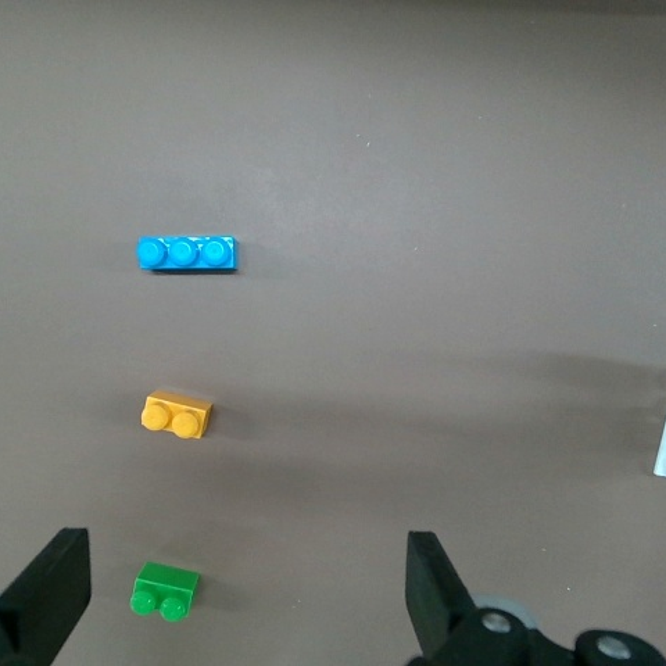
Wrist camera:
Measure the gap from the fingertips to the blue brick. Use a full sentence. From the end effector fingertips to the blue brick it is 0.402 meters.
